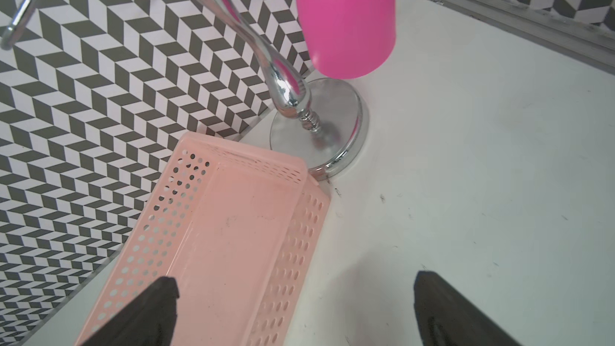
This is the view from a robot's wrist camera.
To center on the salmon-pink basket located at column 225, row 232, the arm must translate left.
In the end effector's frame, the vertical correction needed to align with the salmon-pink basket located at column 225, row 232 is 189 mm down.
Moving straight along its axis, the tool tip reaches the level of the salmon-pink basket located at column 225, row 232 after 208 mm.
